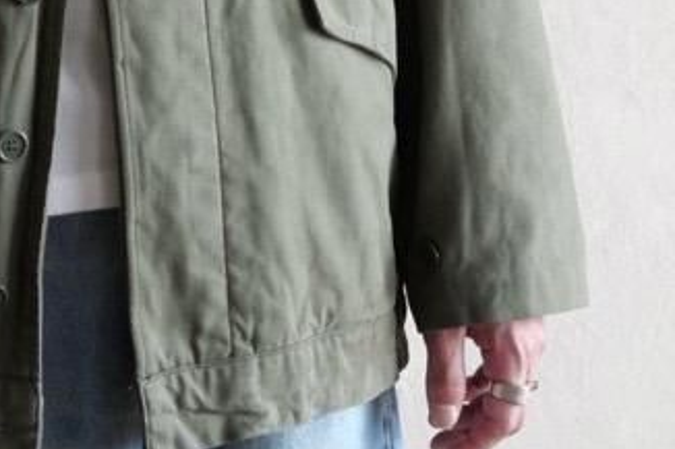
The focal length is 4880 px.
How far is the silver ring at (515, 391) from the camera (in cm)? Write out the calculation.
Edge pixels: (486, 390), (538, 389)
Physical span ≈ 3.1 cm
Apparent span = sqrt((538 - 486)^2 + (390 - 389)^2) = 52 px
Depth = focal length * physical span / apparent span = 4880 * 3.1 / 52 = 290.9 cm
